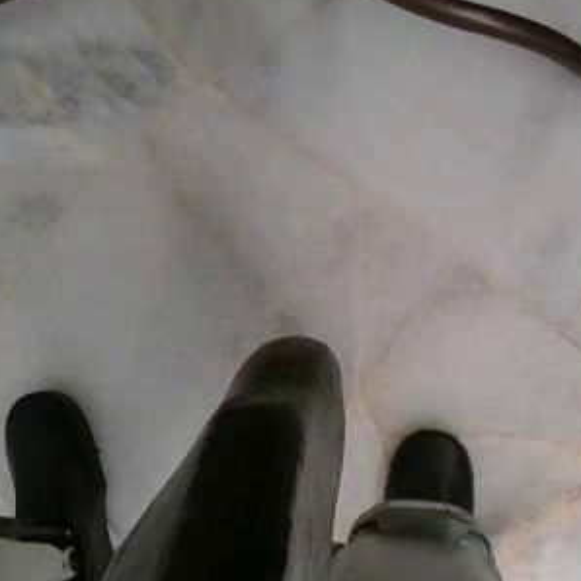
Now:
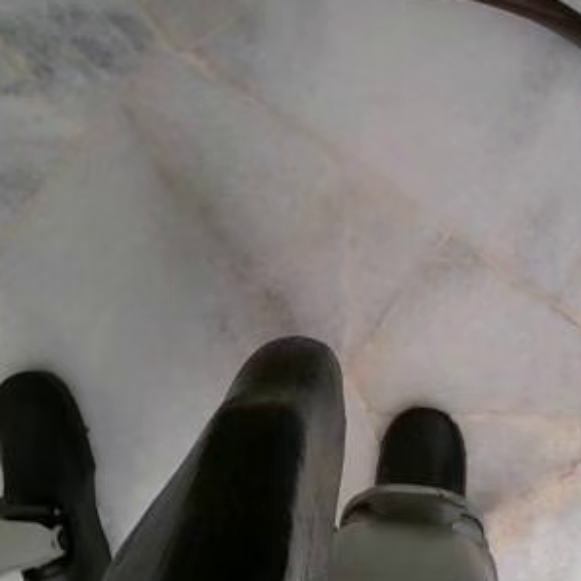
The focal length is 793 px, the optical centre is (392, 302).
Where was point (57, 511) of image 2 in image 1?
[69, 532]
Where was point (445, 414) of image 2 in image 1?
[454, 437]
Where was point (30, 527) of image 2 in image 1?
[42, 548]
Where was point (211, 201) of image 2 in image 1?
[227, 227]
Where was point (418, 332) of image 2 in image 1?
[427, 355]
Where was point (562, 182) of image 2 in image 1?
[569, 210]
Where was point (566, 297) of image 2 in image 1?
[573, 322]
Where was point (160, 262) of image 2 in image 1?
[177, 285]
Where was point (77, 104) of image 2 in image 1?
[100, 133]
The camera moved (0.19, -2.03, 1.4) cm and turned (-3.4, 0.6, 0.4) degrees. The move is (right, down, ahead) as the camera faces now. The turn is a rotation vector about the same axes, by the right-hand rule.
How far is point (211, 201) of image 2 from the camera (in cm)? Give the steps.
Match in image 1: (227, 227)
Lens distortion: small
Corrected for the turn = (227, 227) rotated by (3.4, -0.6, -0.4) degrees = (216, 180)
Disparity in y = 180 - 201 = -21 px
Pixels from centre = 180 - 302 = -122 px
Depth = (focal length × move down - pixels from centre × move ahead) / disparity = (793 × (-2.03) - (-122) × 1.4) / (-21) = (-1609.79 - (-170.8)) / (-21) = -1438.99 / (-21) = 68.5 cm
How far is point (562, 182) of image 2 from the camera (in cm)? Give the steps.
Match in image 1: (569, 210)
Lens distortion: small
Corrected for the turn = (569, 210) rotated by (3.4, -0.6, -0.4) degrees = (561, 161)
Disparity in y = 161 - 182 = -21 px
Pixels from centre = 161 - 302 = -141 px
Depth = (focal length × move down - pixels from centre × move ahead) / disparity = (793 × (-2.03) - (-141) × 1.4) / (-21) = (-1609.79 - (-197.4)) / (-21) = -1412.39 / (-21) = 67.3 cm
